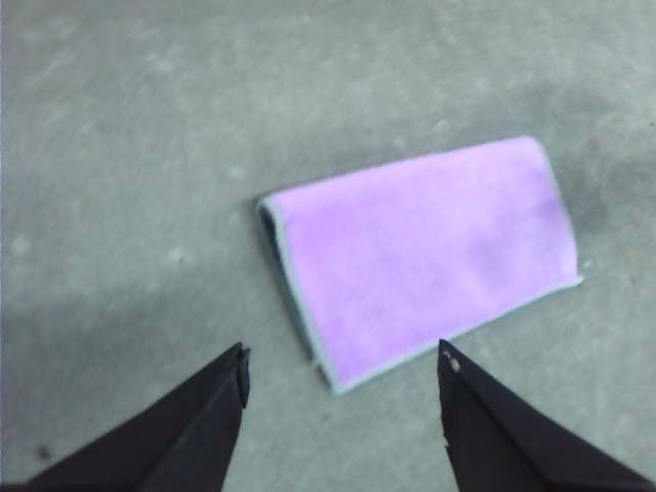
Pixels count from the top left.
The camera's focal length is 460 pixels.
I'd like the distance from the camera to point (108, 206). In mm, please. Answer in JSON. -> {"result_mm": 272}
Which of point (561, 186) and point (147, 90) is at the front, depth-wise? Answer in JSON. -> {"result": "point (147, 90)"}
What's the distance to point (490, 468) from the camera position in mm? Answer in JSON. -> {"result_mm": 89}
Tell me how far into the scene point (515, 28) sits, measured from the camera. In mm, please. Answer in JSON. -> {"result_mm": 454}
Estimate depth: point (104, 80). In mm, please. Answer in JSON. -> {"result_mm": 297}
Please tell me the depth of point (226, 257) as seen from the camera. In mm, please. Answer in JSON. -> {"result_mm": 285}
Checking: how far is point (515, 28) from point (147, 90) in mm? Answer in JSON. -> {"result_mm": 348}
